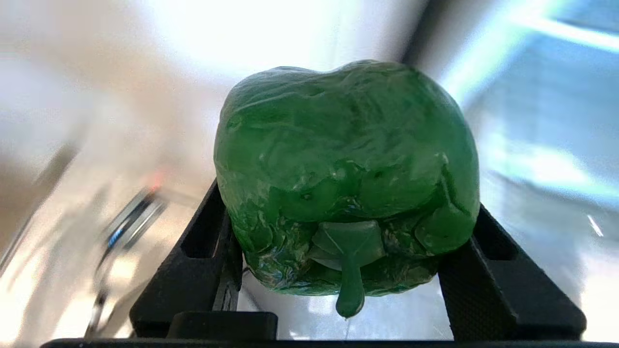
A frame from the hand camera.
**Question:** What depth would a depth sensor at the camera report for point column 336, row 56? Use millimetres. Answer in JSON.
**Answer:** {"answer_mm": 273}

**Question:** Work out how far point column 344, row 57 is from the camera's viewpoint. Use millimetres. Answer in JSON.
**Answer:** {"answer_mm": 271}

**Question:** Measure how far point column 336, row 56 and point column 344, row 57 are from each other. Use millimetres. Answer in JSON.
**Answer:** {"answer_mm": 7}

